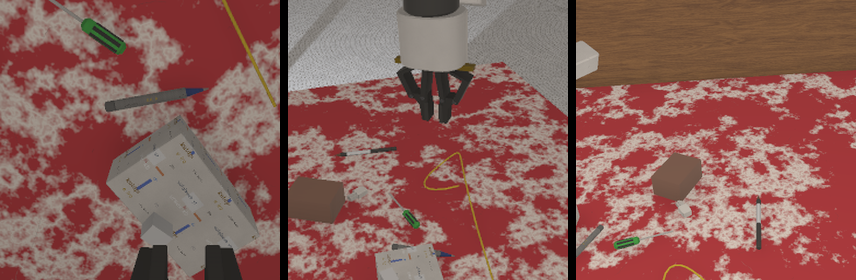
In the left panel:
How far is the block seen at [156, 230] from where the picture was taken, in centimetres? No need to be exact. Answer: Somewhere near 34 cm.
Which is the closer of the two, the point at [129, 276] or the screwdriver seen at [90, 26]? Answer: The closer one is the screwdriver seen at [90, 26].
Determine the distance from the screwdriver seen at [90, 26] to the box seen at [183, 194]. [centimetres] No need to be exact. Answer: About 17 cm.
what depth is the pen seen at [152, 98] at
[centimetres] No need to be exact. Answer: 36 cm, roughly.
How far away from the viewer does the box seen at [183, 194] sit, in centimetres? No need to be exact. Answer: The box seen at [183, 194] sits about 35 cm away.
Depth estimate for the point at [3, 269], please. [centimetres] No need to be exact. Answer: 46 cm.
